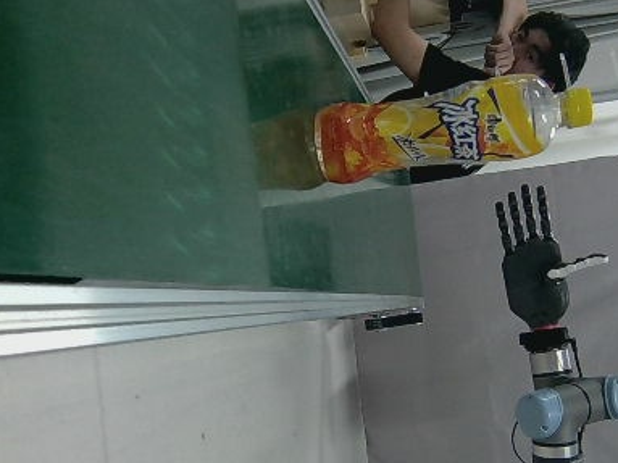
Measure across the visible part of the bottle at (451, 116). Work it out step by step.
Physical size ≈ 5.8 cm
Edge pixels: (448, 90), (459, 162)
Apparent size = sqrt((459 - 448)^2 + (162 - 90)^2) = 73 px
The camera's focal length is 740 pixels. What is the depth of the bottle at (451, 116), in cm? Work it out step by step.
Depth = focal length * physical size / apparent size = 740 * 5.8 / 73 = 58.8 cm
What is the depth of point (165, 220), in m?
0.29
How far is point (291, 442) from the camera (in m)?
1.15
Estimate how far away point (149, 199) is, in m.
0.27
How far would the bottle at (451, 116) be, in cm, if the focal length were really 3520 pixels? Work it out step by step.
Depth = focal length * physical size / apparent size = 3520 * 5.8 / 73 = 279.7 cm
